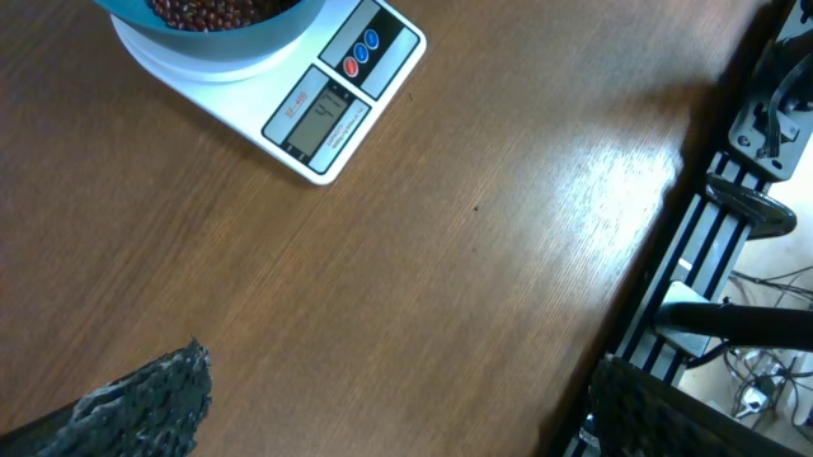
Operator: From the wrist cam's point of view, where is the scale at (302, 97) relative to the gripper's aim, horizontally and vertically? Report lengths in mm. A rough figure will do.
Robot: Needs 78 mm left and 25 mm up to point at the scale.
Operator: From the wrist cam's point of view, where is the bowl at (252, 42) relative to the gripper's aim, horizontally and vertically? Report lengths in mm. A rough figure will do.
Robot: Needs 94 mm left and 64 mm up to point at the bowl.
Operator: Along the approach direction, how far is the scale past the fingertips? Report lengths in mm. A rough figure will do.
Robot: 250 mm ahead.
Operator: Ignoring left-right and up-down, how far ahead of the fingers along the approach axis is the bowl? Report lengths in mm. A rough figure will do.
Robot: About 201 mm, forward only.
